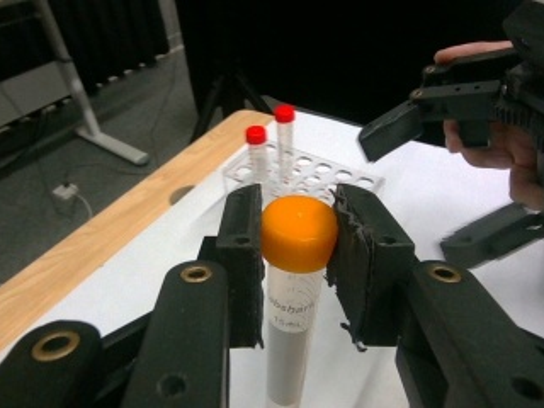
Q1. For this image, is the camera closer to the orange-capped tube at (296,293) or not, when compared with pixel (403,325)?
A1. No.

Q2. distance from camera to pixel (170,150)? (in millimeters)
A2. ~1724 millimeters.

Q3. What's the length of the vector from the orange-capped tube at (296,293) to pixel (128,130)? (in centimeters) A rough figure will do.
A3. ~197 centimeters.

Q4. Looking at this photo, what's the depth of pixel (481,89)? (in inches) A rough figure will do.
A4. ~8 inches.

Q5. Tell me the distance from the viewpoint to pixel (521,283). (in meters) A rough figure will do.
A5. ~0.36 meters.

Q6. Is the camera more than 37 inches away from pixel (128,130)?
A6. Yes.

